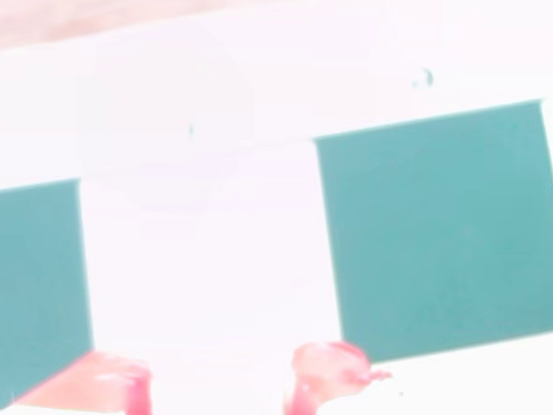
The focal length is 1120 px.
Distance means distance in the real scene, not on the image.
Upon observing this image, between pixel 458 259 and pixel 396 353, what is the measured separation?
0.057ft

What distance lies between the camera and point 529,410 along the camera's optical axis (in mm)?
163

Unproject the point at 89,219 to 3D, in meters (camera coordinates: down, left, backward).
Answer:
(0.002, 0.030, -0.178)

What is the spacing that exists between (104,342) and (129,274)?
0.012 m

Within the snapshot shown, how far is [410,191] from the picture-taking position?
17.3cm

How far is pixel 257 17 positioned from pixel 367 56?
0.77 inches

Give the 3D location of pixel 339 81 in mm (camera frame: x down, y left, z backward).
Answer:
(-20, -10, -177)

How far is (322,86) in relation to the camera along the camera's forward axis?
178mm

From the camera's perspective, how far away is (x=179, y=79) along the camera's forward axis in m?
0.181

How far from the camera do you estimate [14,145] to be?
0.183 m

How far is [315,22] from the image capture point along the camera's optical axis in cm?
18.0

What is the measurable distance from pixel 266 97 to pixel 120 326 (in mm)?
43

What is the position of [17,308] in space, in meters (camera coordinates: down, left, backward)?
(0.017, 0.042, -0.177)

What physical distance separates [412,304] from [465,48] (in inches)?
1.66

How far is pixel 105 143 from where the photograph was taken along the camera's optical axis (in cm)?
18.1

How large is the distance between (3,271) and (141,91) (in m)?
0.038

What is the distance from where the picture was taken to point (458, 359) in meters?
0.166

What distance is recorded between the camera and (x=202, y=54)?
0.594 ft
